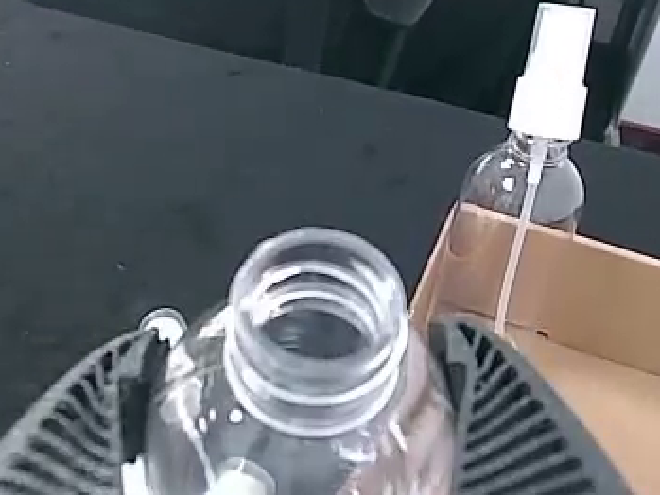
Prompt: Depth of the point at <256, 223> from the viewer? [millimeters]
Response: 367

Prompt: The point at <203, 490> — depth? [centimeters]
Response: 11.4

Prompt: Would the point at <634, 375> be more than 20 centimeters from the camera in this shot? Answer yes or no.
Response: Yes.

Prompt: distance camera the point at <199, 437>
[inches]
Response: 4.4

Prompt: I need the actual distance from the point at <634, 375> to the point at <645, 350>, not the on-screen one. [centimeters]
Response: 1.1

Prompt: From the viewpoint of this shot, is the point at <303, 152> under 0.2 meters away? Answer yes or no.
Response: No.

